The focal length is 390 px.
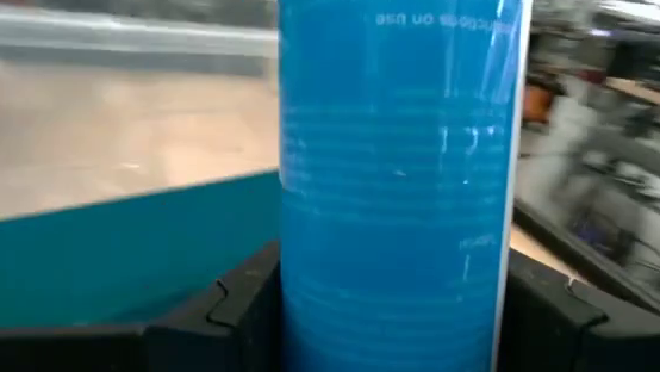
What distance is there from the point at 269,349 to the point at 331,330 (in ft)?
0.056

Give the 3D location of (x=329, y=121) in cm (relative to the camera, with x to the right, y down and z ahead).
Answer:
(0.0, -1.1, 6.4)

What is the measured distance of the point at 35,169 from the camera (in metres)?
0.289

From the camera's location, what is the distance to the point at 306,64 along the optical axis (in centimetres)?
6.5

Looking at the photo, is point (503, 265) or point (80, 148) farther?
point (80, 148)

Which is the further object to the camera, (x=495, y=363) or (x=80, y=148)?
(x=80, y=148)

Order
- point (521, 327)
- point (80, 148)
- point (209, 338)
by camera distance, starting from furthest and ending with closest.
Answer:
point (80, 148) > point (521, 327) > point (209, 338)

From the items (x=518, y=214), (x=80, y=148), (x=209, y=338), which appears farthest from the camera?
(x=518, y=214)

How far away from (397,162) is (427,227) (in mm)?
12

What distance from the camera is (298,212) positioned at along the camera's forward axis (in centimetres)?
7.0

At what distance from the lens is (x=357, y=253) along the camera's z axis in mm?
64

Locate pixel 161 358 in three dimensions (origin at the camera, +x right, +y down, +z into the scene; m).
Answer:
(-0.017, 0.018, 0.040)

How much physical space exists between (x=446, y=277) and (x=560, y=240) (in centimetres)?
35.1

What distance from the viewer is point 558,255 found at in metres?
0.348

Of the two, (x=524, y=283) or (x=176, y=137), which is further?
(x=176, y=137)

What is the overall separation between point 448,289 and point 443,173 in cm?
2.0

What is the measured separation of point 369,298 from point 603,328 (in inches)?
1.38

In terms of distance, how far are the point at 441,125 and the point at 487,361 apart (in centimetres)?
4.6

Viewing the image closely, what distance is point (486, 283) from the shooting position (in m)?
0.068

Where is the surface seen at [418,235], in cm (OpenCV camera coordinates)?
(1.5, 0.8, 6.3)

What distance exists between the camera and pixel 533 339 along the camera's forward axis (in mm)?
70

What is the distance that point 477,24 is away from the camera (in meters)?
0.059

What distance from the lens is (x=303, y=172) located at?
2.68 inches
